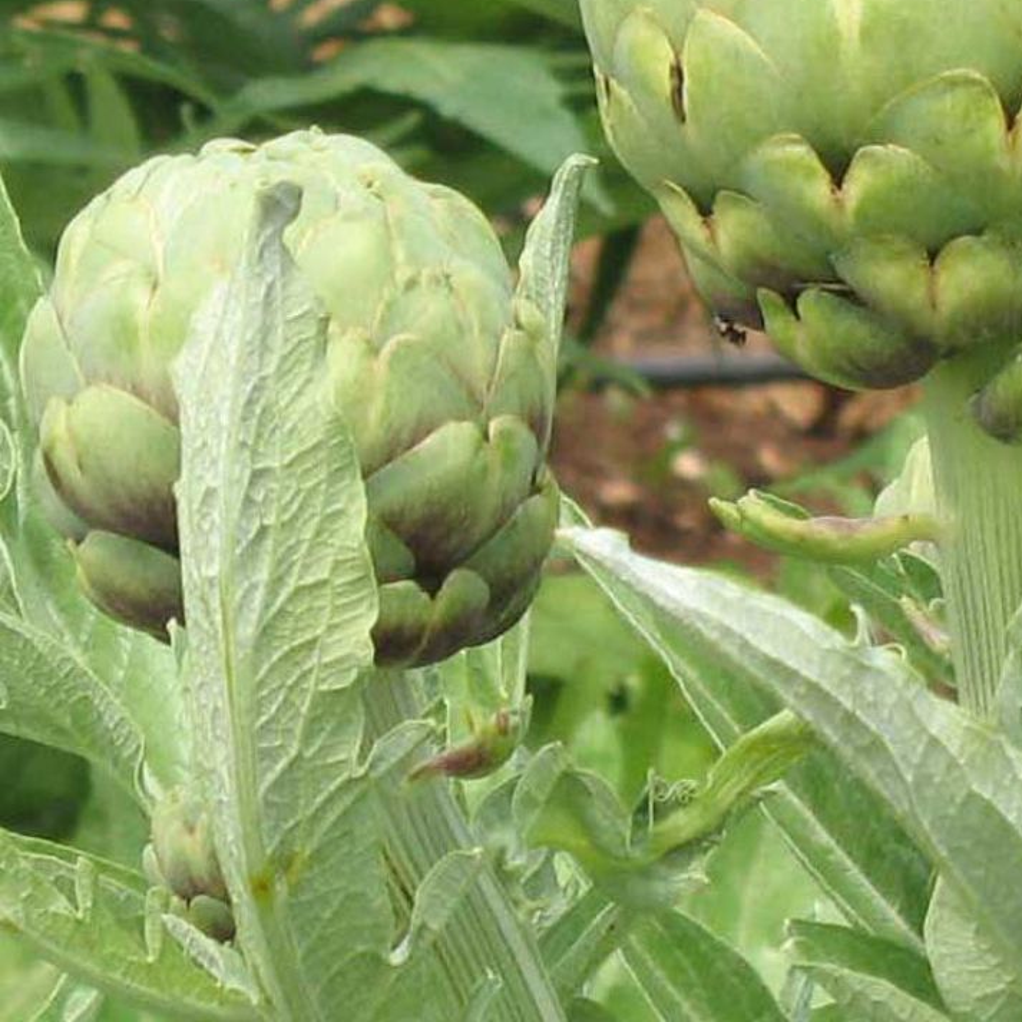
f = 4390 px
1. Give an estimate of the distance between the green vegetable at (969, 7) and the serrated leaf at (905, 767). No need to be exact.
Approx. 4 in.
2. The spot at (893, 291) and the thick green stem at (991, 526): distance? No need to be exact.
Approx. 2 in.
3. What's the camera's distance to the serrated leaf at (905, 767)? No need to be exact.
Approx. 24 in.
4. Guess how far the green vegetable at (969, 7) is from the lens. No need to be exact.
Approx. 24 in.
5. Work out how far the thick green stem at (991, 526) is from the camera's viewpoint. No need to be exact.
Approx. 26 in.
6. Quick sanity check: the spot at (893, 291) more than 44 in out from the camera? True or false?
False.
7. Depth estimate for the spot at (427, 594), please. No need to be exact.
Approx. 26 in.
